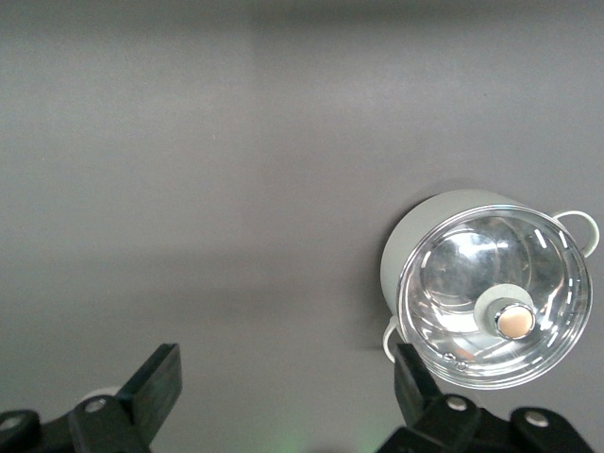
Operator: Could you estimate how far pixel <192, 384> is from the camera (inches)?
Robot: 25.5in
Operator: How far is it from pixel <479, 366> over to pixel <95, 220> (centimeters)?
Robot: 60.3cm
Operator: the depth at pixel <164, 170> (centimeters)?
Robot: 56.3cm
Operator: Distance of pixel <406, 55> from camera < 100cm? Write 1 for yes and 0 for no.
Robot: 1
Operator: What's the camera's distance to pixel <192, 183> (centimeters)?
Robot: 56.7cm
